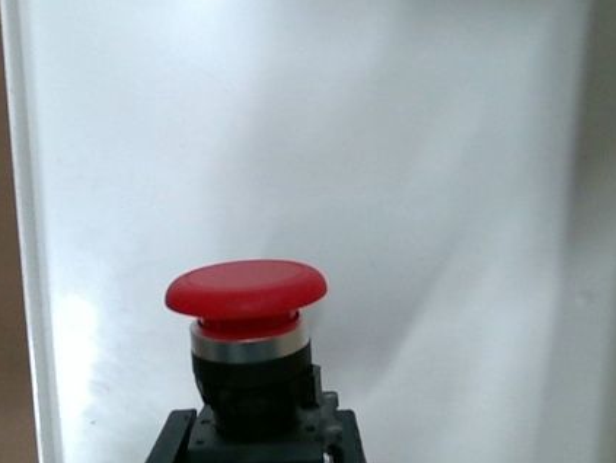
Between the red button at x=246, y=296 and pixel x=498, y=306, the one that lies farther from the camera is pixel x=498, y=306.
The z-distance from the camera to pixel x=591, y=159 is 0.187 m.
Measured from the camera, pixel x=118, y=462 is 0.202 m away.
